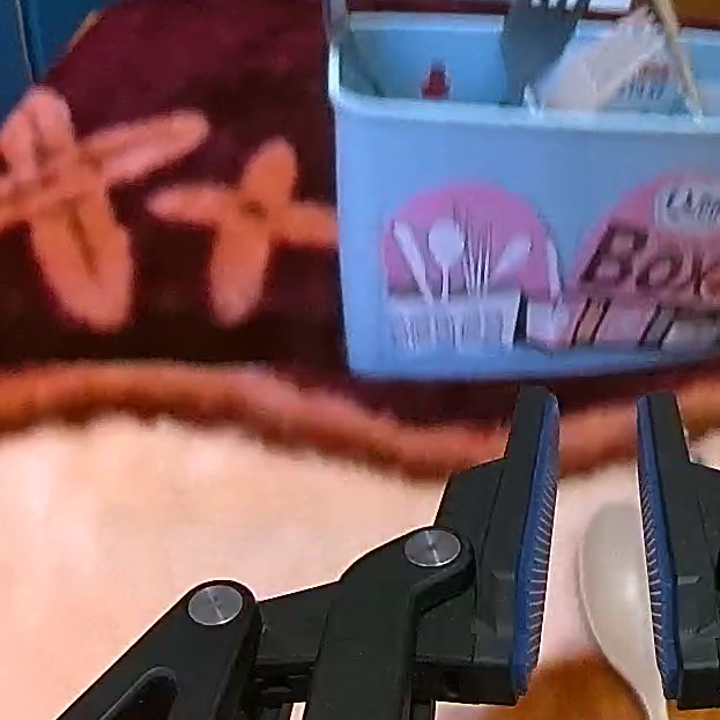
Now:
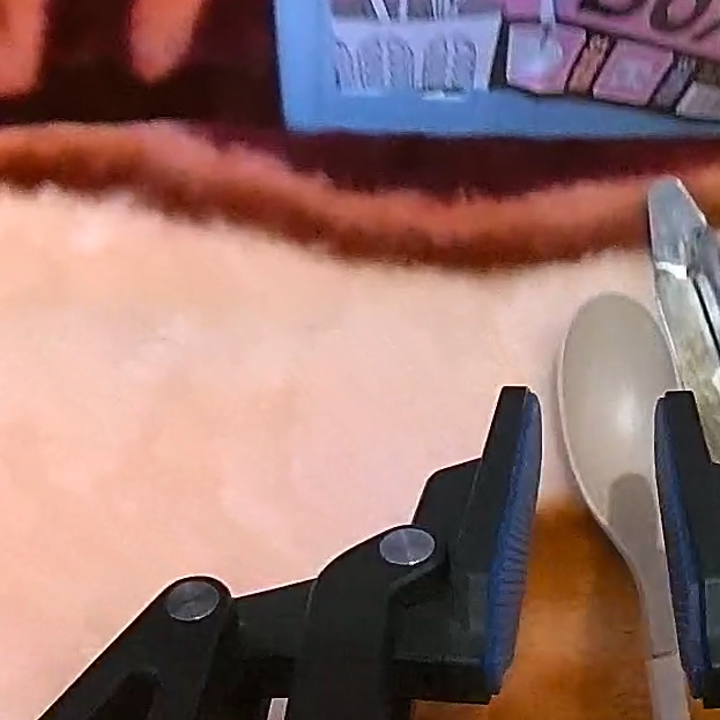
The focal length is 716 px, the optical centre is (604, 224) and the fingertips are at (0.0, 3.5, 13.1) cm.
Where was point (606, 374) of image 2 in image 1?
[615, 561]
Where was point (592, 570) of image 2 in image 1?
[609, 700]
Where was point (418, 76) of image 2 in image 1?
[458, 338]
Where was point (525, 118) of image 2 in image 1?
[542, 364]
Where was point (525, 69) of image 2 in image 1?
[540, 332]
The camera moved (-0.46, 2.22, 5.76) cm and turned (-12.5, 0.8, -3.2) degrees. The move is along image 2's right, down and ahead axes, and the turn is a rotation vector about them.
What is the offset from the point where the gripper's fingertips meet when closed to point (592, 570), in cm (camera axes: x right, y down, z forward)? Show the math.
Match in image 1: (609, 700)
Lens distortion: too large to triangulate
Depth ≈ 13.4 cm
Right of the camera ≈ -0.2 cm
Down from the camera ≈ 7.1 cm
From the fingertips = (right, down, depth) − fingertips = (-0.2, 7.1, 13.4) − (0.0, 3.5, 13.1) = (-0.2, 3.6, 0.3) cm
Would closing now pinch that exact spot? no
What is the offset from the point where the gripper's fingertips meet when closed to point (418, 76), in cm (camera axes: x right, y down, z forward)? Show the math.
Match in image 1: (458, 338)
Lens distortion: too large to triangulate
Depth ≈ 18.1 cm
Right of the camera ≈ -4.9 cm
Down from the camera ≈ -3.9 cm
From the fingertips = (right, down, depth) − fingertips = (-4.9, -3.9, 18.1) − (0.0, 3.5, 13.1) = (-4.9, -7.4, 5.0) cm
Would closing now pinch that exact spot? no
